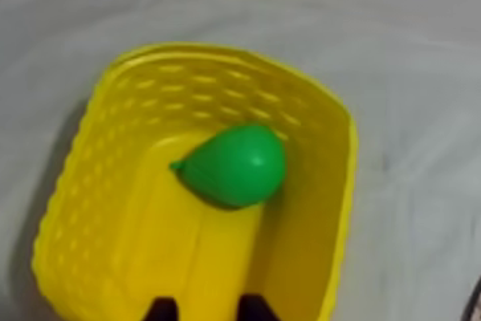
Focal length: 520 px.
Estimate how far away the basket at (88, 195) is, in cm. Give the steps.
Real span ≈ 19.2 cm
Edge pixels: (62, 170), (343, 242)
Apparent span = √((343 − 62)² + (242 − 170)²) = 290 px
Distance from the camera = focal length × real span ÷ apparent span = 520 × 19.2 ÷ 290 = 34.4 cm
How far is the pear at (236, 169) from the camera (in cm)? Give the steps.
Real span ≈ 6.6 cm
Edge pixels: (215, 136), (258, 203)
Apparent span = √((258 − 215)² + (203 − 136)²) = 80 px
Distance from the camera = focal length × real span ÷ apparent span = 520 × 6.6 ÷ 80 = 42.9 cm
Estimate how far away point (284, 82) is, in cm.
38.5
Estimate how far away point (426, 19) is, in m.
0.532
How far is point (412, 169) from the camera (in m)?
0.479
